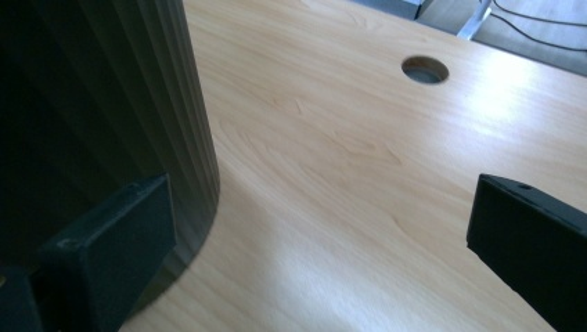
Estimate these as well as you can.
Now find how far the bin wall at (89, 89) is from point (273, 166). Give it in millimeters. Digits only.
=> 158
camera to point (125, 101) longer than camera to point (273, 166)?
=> no
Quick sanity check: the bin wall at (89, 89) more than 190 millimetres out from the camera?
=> no
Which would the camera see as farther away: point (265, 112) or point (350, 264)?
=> point (265, 112)
